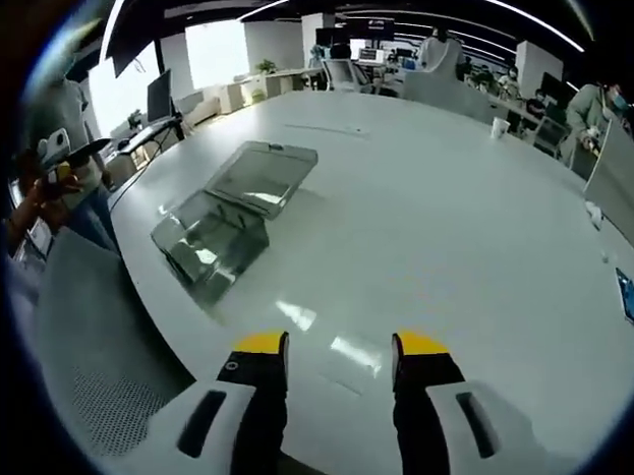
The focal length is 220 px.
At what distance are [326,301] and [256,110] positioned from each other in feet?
3.09

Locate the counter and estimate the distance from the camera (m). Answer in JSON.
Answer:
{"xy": [428, 235], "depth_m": 0.256}

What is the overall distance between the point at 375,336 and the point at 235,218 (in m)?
0.23

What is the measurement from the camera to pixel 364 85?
182.1 cm

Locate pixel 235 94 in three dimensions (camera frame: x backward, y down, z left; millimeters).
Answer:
(-3604, -3050, 1800)

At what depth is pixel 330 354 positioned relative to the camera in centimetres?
17.5

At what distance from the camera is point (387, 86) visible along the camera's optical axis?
2054 millimetres

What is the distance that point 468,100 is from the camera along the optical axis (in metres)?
0.68

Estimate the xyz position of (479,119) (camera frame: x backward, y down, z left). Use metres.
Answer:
(-0.699, -0.583, -0.779)

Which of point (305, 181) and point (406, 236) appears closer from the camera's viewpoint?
point (406, 236)

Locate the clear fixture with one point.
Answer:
(210, 245)

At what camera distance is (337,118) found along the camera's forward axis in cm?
61.0

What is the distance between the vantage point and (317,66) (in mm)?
3396

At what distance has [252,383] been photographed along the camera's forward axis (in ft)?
0.21

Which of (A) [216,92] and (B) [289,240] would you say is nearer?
(B) [289,240]

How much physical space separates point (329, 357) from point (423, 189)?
0.30 m

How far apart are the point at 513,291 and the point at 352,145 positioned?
1.388 feet

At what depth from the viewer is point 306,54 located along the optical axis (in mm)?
4438

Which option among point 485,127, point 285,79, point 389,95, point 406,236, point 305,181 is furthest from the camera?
point 285,79
